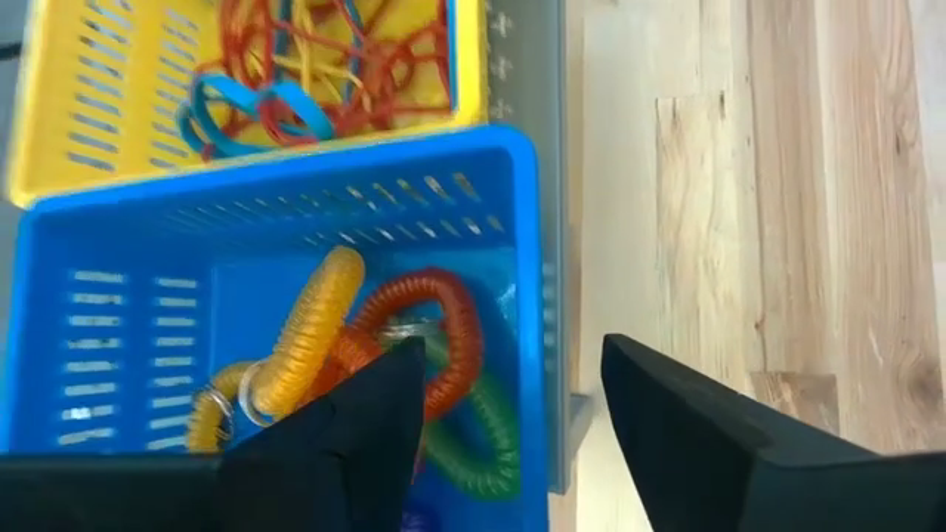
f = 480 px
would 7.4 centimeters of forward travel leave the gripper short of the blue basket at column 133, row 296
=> No.
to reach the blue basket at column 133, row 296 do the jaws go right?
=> No.
